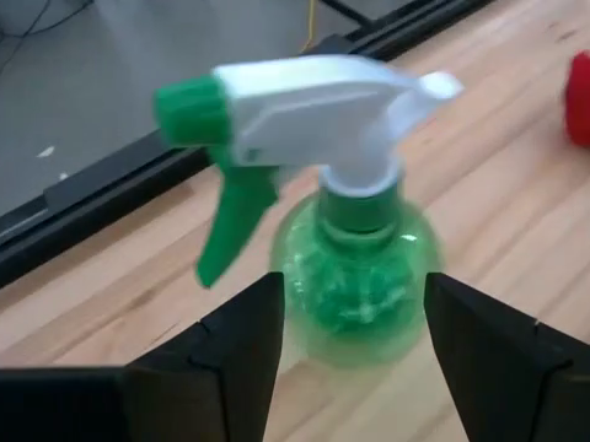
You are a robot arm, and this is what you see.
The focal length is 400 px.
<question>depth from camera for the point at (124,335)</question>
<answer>That's 23.3 cm.</answer>
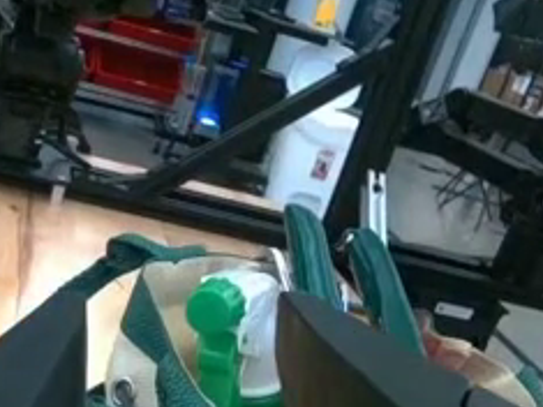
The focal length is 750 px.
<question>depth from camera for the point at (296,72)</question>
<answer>That's 470.8 cm.</answer>
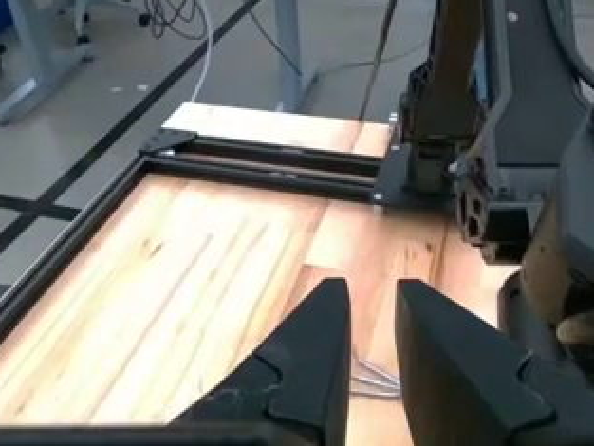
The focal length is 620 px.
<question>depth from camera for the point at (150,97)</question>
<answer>That's 294.2 cm.</answer>
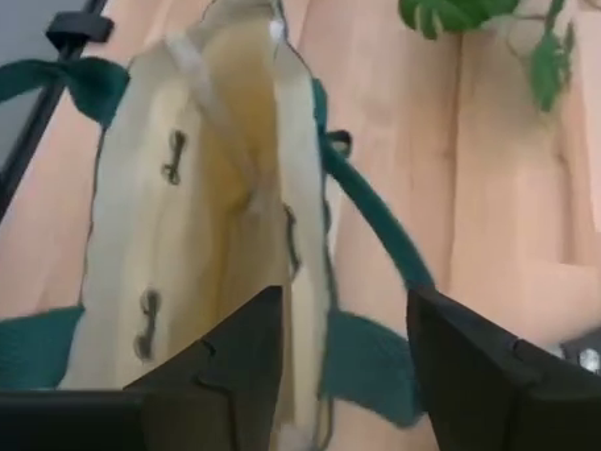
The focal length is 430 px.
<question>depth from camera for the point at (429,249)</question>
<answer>That's 28.9 cm.</answer>
